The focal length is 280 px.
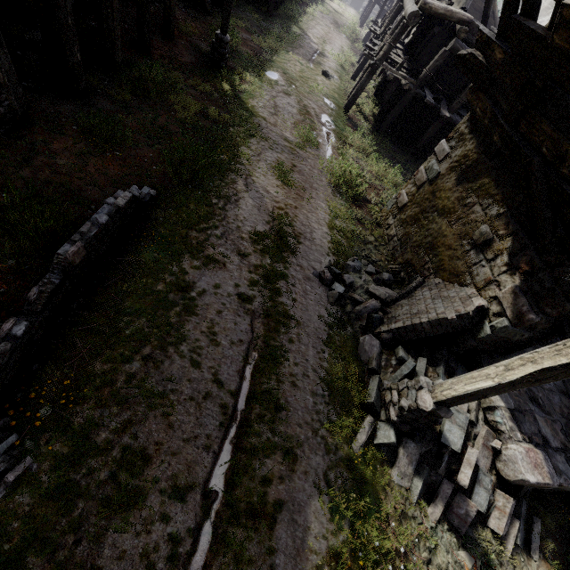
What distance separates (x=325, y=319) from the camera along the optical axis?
6164mm

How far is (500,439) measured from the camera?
529cm

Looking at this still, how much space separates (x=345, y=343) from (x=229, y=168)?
590 centimetres

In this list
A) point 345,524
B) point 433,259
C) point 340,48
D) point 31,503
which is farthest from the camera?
point 340,48

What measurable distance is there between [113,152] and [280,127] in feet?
22.1

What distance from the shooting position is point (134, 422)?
3.71m

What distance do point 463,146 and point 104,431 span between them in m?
9.78

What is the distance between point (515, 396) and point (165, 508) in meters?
6.55

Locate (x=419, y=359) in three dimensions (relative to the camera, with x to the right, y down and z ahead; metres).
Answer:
(2.86, 1.58, 6.05)

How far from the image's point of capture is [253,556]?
3.41 m

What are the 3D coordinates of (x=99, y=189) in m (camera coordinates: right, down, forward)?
(-3.93, -2.03, 6.04)

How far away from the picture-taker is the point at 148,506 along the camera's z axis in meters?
3.28

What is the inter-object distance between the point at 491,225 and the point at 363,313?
10.8 feet

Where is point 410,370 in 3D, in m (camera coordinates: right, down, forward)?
(2.49, 1.70, 5.68)

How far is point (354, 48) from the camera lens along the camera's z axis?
86.6ft

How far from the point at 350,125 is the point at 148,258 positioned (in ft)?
49.2

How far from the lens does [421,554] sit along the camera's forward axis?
14.0ft

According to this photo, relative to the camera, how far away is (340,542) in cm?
386

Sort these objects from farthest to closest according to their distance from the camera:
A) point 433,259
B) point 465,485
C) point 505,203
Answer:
point 433,259 > point 505,203 > point 465,485

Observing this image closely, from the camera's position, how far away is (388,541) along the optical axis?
13.8ft

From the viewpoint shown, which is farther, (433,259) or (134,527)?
(433,259)

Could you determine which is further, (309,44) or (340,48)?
(340,48)

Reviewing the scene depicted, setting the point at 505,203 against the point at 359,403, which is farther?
the point at 505,203
